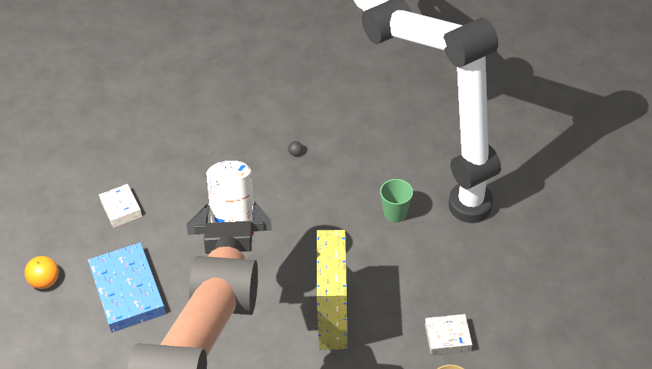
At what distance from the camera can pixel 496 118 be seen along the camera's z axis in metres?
2.62

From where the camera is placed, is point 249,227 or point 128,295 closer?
point 249,227

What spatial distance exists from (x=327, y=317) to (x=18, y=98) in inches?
43.17

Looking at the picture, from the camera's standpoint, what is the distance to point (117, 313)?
2.23 metres

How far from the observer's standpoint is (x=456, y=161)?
90.95 inches

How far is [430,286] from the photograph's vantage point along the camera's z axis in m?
2.30

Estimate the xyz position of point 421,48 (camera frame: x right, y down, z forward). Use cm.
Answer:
(25.3, -36.1, 278.7)

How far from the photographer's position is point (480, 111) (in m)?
2.20

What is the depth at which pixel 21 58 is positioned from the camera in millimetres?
2790

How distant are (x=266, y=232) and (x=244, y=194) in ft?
1.30

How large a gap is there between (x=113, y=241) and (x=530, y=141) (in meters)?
1.02

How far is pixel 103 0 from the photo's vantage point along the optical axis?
9.624ft

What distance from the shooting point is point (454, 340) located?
85.88 inches

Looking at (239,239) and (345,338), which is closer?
(239,239)

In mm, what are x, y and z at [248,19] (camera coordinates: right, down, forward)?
(-211, -450, 2871)

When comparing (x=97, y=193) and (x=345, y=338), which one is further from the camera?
(x=97, y=193)

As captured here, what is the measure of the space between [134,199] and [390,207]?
59.0 centimetres
